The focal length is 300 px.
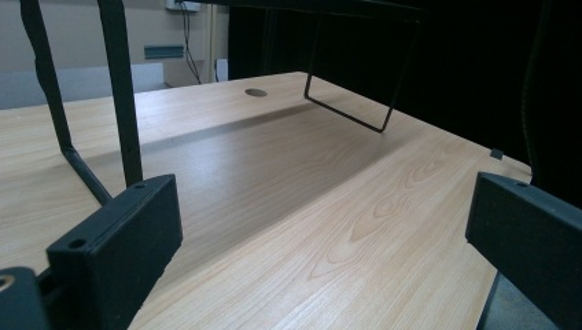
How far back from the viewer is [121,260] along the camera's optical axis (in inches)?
2.47

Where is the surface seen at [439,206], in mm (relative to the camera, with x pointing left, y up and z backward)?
(-252, -70, -504)

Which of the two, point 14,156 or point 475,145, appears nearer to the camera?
point 14,156

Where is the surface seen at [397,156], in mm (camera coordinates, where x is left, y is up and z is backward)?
(-232, 20, -651)

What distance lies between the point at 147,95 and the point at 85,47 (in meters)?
1.128

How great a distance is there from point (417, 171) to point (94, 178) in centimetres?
56.6

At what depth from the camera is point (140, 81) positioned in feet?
7.662

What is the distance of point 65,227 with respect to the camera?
0.337 metres

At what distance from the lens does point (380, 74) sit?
1.248 meters

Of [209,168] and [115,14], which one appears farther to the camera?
[209,168]

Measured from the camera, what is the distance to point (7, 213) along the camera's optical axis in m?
0.341

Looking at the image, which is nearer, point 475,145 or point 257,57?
point 475,145

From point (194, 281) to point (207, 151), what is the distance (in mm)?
276

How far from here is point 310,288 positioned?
0.322 metres

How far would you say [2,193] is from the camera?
36.7 centimetres

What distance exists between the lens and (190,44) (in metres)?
1.910

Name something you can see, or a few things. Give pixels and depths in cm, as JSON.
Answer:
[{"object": "stand", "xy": [124, 96], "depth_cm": 25.4}]

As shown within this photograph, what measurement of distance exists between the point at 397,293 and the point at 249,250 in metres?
0.176
